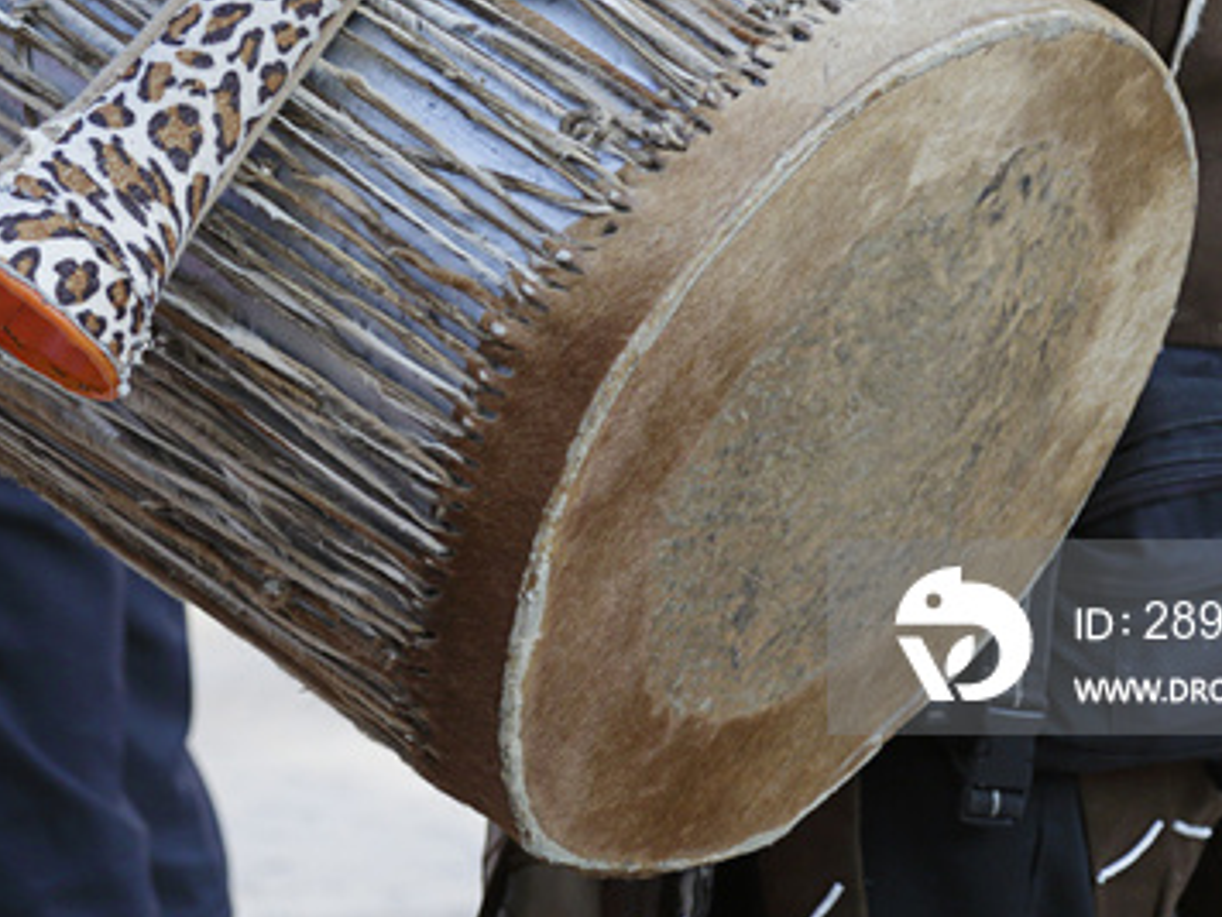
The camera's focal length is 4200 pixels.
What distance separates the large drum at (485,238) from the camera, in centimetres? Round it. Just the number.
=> 154
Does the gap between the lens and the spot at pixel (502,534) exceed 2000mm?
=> no
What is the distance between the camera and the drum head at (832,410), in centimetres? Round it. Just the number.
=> 162
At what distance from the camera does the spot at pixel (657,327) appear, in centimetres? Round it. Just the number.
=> 151
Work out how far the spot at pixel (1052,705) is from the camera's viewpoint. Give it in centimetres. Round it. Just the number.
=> 177
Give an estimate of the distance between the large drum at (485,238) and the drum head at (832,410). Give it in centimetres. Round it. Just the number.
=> 18
